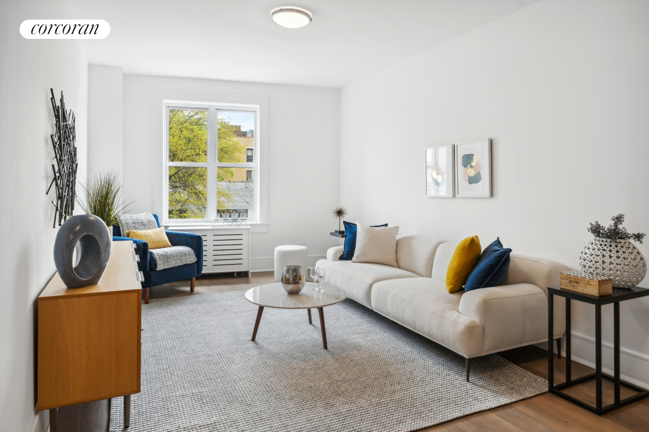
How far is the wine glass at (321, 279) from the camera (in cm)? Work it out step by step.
Edges: (320, 267), (321, 292)
Real size: about 19.2 cm
Size in the image = sqrt((321 - 320)^2 + (292 - 267)^2) = 25 px
Focal length: about 420 px
Distance from the camera = focal length * real size / size in the image = 420 * 19.2 / 25 = 322.6 cm
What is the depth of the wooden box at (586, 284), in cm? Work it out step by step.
Edges: (559, 277), (612, 288)
Real size: about 29.0 cm
Size in the image = sqrt((612 - 559)^2 + (288 - 277)^2) = 54 px
Distance from the camera = focal length * real size / size in the image = 420 * 29.0 / 54 = 225.6 cm
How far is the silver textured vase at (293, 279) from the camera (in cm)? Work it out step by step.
Edges: (293, 265), (293, 294)
Real size: about 21.8 cm
Size in the image = 294 - 265 = 29 px
Distance from the camera = focal length * real size / size in the image = 420 * 21.8 / 29 = 315.7 cm
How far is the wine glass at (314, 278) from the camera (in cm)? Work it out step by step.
Edges: (312, 266), (313, 290)
Real size: about 18.8 cm
Size in the image = sqrt((313 - 312)^2 + (290 - 266)^2) = 24 px
Distance from the camera = focal length * real size / size in the image = 420 * 18.8 / 24 = 329.0 cm
